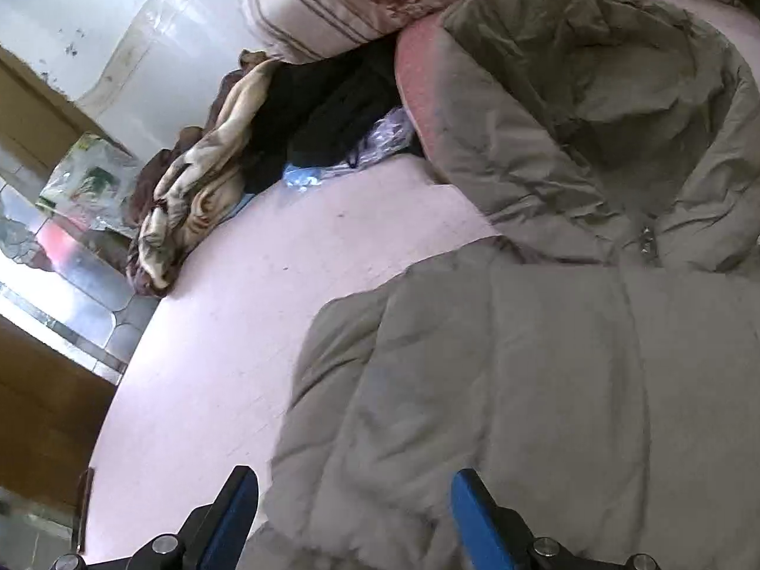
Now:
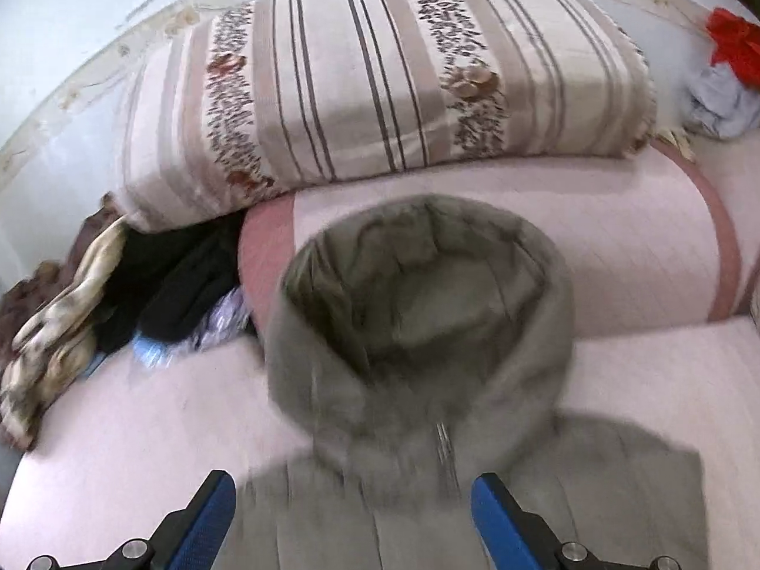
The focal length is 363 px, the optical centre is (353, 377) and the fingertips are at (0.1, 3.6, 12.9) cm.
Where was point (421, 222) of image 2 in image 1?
out of view
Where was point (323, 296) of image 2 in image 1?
[492, 44]
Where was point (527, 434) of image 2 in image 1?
[740, 245]
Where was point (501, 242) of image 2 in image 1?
[674, 28]
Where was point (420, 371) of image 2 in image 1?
[611, 169]
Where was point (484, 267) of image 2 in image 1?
[662, 57]
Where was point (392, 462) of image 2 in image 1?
[590, 242]
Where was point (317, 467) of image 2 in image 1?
[496, 253]
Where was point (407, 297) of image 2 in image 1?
[586, 76]
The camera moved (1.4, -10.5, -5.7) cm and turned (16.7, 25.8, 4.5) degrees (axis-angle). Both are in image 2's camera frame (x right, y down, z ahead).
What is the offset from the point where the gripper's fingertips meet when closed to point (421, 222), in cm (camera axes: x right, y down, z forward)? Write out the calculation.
Match in image 1: out of view, so can't triangulate
Depth: about 28.9 cm
Right of the camera: about 5.9 cm
Down from the camera: about -13.4 cm
From the fingertips = (right, down, depth) - fingertips = (5.9, -13.4, 28.9) - (0.1, 3.6, 12.9) = (5.8, -17.0, 16.0) cm
Between the fingers? no
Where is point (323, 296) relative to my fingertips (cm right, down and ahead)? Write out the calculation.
Match in image 1: (492, 44)
Lens distortion: too large to triangulate
Depth: about 28.7 cm
Right of the camera = (x - centre x) * depth / focal length = (323 - 353) * 28.7 / 363 = -2.4 cm
Down from the camera = (y - centre y) * depth / focal length = (296 - 377) * 28.7 / 363 = -6.4 cm
From the fingertips = (right, down, depth) - fingertips = (-2.4, -6.4, 28.7) - (0.1, 3.6, 12.9) = (-2.5, -10.0, 15.8) cm
Between the fingers? no
